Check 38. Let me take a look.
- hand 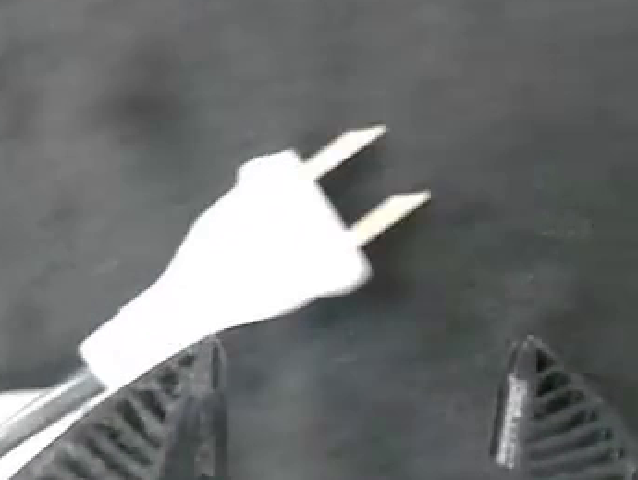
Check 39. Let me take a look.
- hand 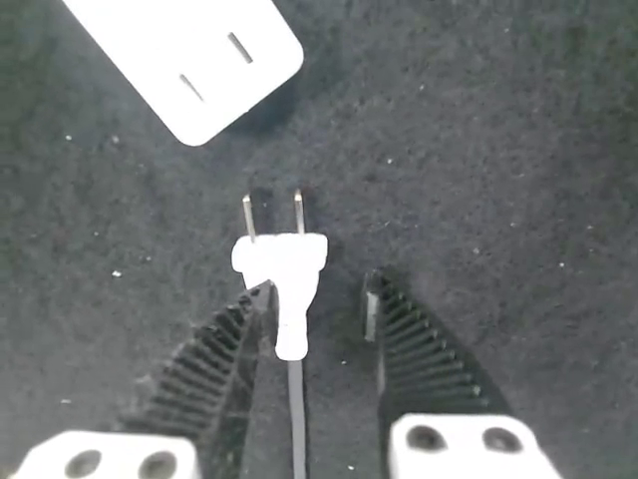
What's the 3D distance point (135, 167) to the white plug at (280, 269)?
Roughly 0.044 metres.

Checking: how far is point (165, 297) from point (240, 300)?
Roughly 0.025 metres.

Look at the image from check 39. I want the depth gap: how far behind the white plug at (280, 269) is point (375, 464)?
Roughly 0.037 metres.

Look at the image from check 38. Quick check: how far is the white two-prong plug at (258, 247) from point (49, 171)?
Roughly 0.041 metres.

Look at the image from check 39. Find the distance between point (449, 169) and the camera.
Roughly 0.110 metres.

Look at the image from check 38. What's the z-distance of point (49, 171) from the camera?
Roughly 0.144 metres.

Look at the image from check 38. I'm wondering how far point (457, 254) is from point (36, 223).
Roughly 0.072 metres.

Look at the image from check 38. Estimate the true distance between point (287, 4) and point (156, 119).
Roughly 0.029 metres.

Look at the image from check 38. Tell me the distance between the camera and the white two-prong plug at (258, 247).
Roughly 0.132 metres.

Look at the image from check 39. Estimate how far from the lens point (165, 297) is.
Roughly 0.126 metres.

